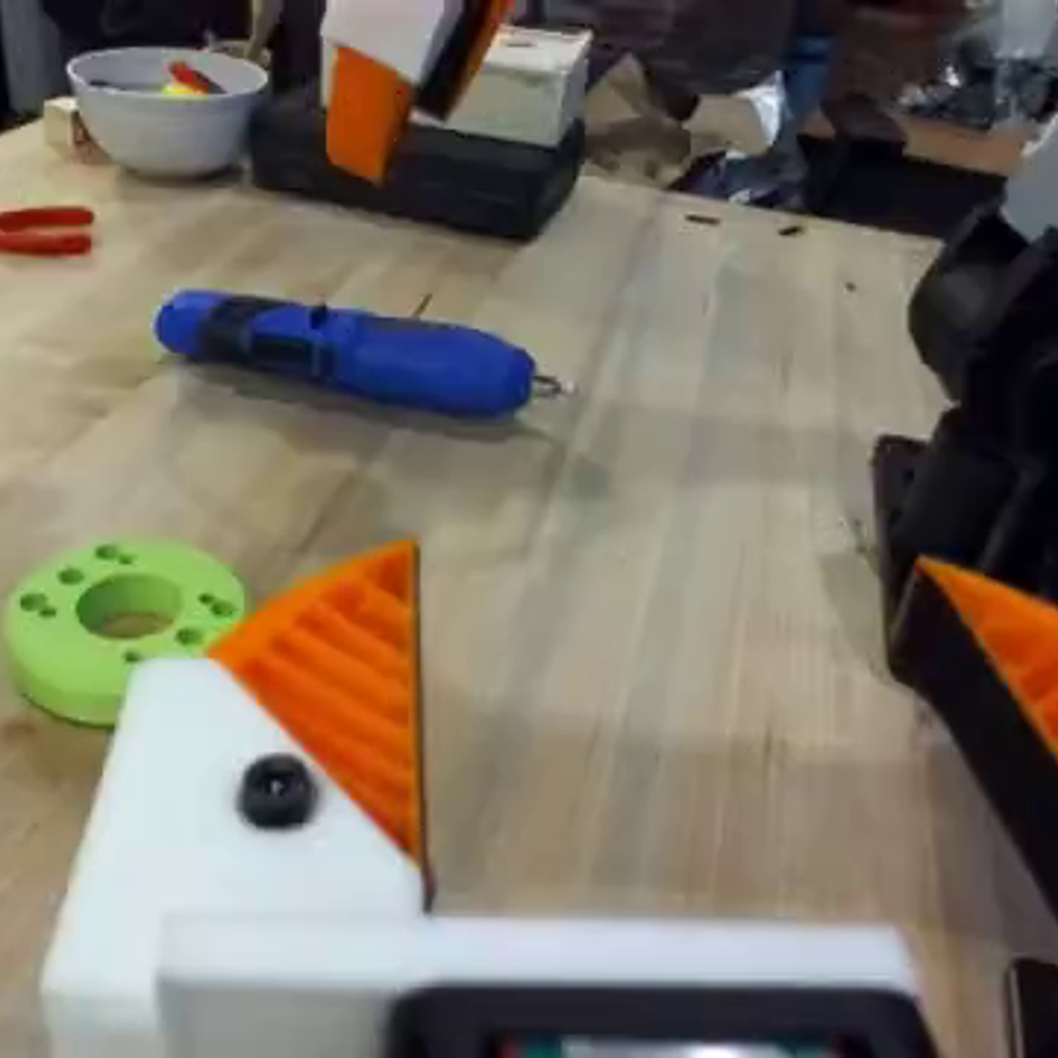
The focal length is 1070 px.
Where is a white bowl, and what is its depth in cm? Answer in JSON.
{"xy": [163, 104], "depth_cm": 77.6}
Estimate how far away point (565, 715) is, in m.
0.399
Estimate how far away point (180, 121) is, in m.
0.789
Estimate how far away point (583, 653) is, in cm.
42.8
